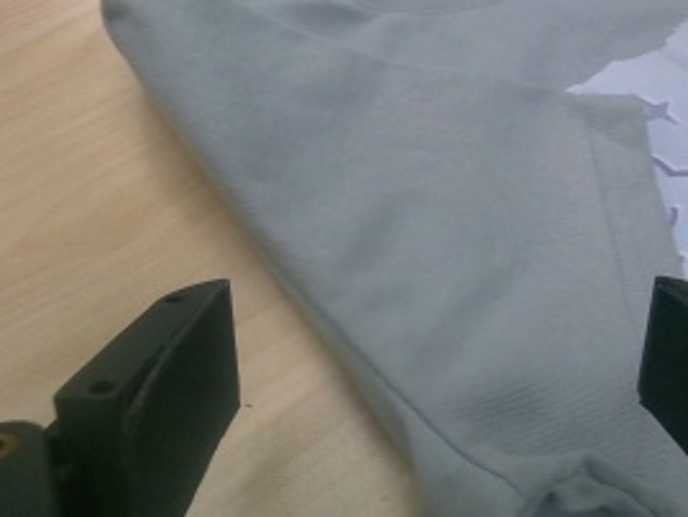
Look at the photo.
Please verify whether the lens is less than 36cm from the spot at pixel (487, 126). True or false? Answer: True
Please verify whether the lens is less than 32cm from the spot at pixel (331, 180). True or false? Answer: True
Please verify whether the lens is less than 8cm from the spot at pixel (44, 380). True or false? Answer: False
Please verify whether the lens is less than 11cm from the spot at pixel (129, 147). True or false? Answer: False
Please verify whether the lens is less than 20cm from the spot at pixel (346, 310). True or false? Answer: True
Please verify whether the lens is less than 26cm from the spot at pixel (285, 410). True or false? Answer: True
